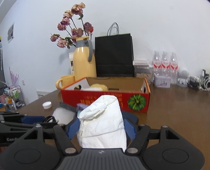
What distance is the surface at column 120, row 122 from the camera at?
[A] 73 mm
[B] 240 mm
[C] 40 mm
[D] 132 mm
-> D
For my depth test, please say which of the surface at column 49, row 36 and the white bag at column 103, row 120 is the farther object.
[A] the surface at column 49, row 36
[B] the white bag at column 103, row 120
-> A
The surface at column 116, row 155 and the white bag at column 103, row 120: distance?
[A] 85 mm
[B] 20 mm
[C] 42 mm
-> A
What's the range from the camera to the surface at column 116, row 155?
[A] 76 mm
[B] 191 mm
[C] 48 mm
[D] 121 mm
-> C
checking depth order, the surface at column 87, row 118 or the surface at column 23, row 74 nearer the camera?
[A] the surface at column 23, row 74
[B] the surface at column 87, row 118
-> B
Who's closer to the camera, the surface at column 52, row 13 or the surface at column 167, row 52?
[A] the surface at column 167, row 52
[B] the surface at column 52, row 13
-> A
